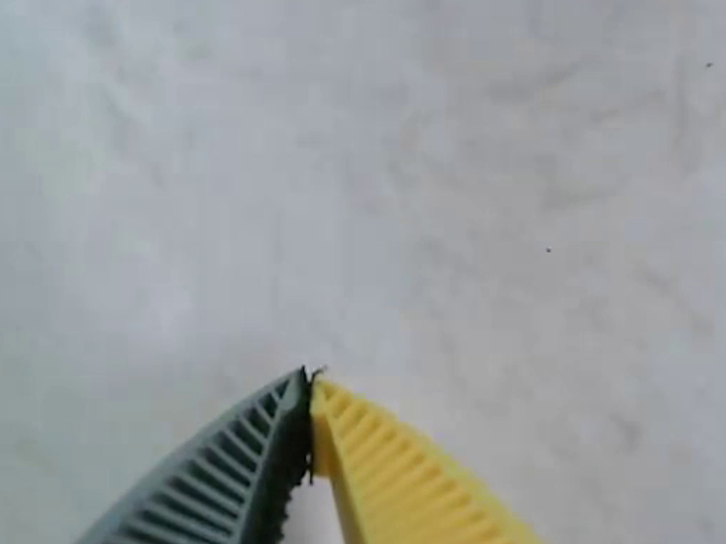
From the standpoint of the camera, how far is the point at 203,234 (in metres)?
0.15

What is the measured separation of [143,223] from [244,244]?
0.03 m

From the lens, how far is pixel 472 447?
5.58 inches

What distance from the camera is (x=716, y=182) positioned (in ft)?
0.50

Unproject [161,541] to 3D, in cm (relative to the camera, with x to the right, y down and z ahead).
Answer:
(-2.7, 3.6, 8.5)

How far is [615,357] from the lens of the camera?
0.476 feet

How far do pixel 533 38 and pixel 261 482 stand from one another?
12.7 centimetres

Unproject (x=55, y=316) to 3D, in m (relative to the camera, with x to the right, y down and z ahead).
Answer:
(-0.074, 0.011, 0.152)

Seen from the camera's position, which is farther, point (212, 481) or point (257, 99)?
point (257, 99)

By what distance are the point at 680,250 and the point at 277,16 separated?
116mm

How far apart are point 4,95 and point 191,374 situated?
8.9 centimetres

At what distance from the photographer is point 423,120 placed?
160mm

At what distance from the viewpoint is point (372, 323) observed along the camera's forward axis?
0.488 feet

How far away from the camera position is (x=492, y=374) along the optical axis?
0.14m

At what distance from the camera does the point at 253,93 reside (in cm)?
16.3

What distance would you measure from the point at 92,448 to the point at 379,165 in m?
0.10

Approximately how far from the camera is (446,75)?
0.16m

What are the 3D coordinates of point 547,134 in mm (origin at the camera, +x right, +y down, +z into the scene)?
(45, -34, 158)

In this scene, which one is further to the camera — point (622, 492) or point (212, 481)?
point (622, 492)

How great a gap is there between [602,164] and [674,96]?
25 millimetres
